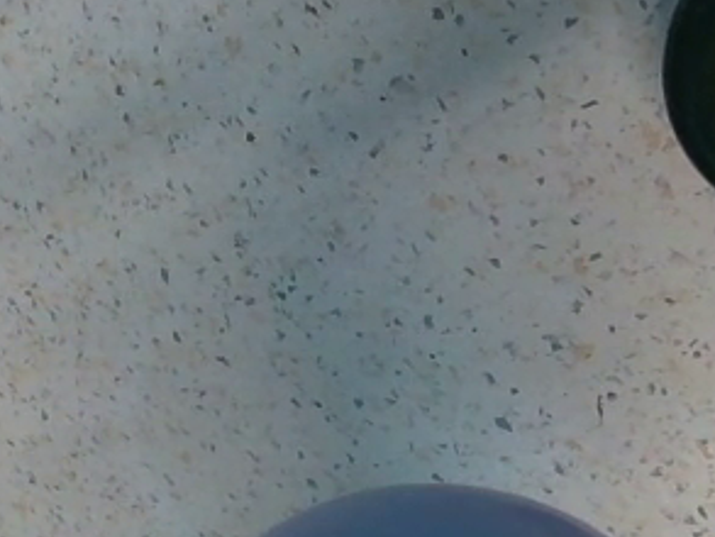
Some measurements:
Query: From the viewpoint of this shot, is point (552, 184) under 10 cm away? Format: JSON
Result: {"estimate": false}
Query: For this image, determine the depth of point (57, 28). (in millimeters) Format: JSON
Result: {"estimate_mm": 235}
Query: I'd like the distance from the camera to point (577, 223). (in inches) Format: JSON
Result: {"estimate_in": 7.2}
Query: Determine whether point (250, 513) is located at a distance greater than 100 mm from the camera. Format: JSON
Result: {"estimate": true}
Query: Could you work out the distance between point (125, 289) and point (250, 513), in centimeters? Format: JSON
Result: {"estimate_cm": 7.4}
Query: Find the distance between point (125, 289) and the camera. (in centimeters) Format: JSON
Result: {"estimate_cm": 26.4}
